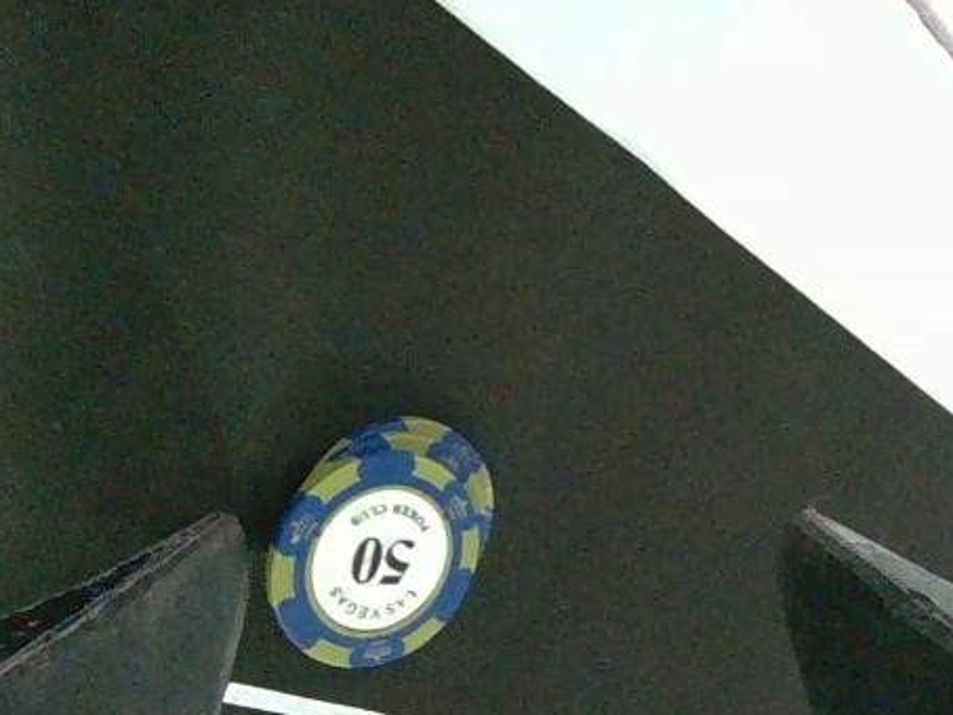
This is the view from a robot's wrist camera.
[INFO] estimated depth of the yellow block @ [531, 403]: not in this picture
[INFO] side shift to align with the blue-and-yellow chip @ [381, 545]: 2.2 cm left
